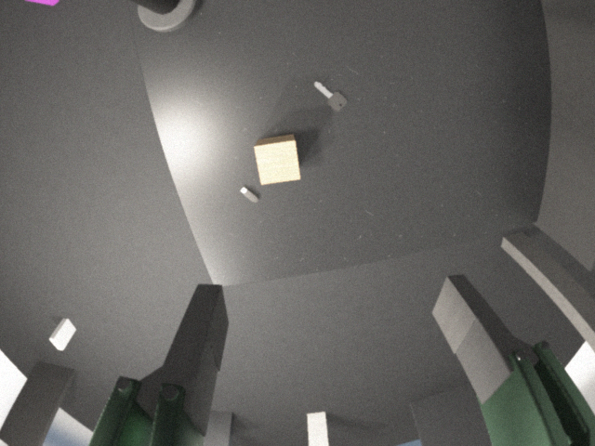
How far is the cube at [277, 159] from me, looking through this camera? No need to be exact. 343 millimeters
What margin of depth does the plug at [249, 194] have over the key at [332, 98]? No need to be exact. 58 millimeters
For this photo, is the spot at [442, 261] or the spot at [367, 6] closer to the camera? the spot at [367, 6]
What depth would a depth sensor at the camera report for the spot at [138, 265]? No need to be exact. 1254 millimeters
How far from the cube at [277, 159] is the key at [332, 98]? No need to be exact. 120 millimeters
